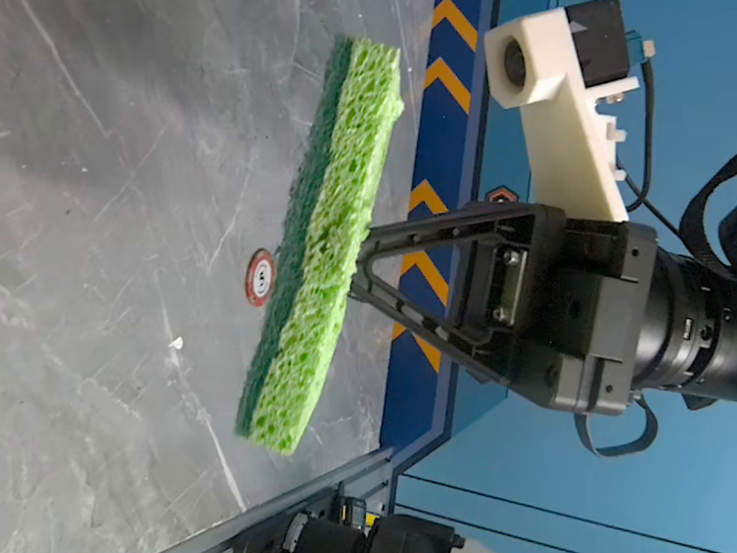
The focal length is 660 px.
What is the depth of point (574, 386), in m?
0.230
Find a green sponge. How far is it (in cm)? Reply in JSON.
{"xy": [334, 193], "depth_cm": 19.4}
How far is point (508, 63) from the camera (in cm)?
27.1
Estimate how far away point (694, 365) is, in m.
0.272
